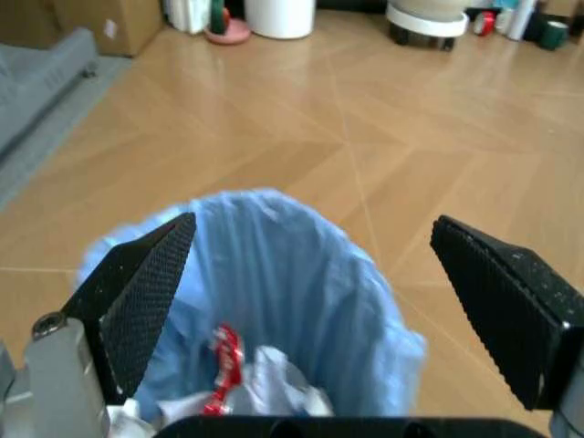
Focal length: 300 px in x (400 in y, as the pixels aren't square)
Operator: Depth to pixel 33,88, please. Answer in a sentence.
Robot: The depth of pixel 33,88 is 77.2cm.
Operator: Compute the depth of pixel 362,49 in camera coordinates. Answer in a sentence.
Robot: From the viewpoint of this photo, pixel 362,49 is 140.8cm away.
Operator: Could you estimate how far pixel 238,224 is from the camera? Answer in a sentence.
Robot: Looking through the camera, pixel 238,224 is about 32.2cm away.
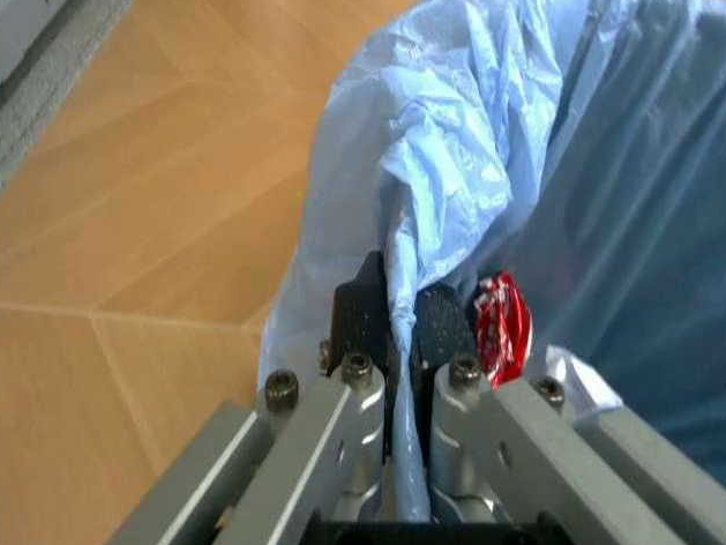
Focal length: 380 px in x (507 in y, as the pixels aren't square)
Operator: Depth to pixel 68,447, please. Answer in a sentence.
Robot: The depth of pixel 68,447 is 39.1cm.
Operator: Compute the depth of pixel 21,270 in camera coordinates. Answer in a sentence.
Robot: From the viewpoint of this photo, pixel 21,270 is 49.0cm away.
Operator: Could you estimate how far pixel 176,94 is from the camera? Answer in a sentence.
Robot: Looking through the camera, pixel 176,94 is about 69.4cm away.
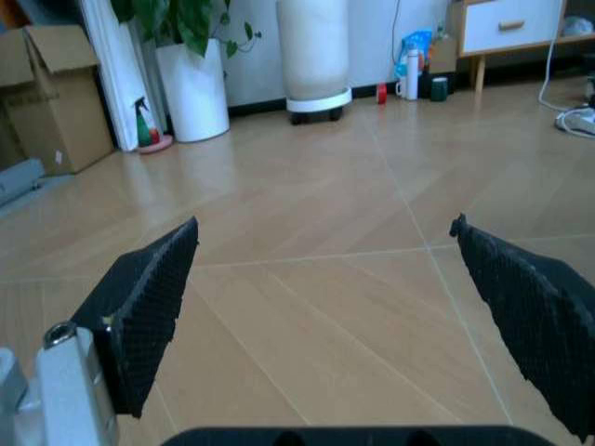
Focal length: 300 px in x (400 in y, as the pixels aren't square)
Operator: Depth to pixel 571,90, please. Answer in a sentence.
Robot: The depth of pixel 571,90 is 153.1cm.
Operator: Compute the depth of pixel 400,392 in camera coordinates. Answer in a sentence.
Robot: From the viewpoint of this photo, pixel 400,392 is 44.1cm away.
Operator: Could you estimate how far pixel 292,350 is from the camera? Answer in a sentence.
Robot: Looking through the camera, pixel 292,350 is about 52.3cm away.
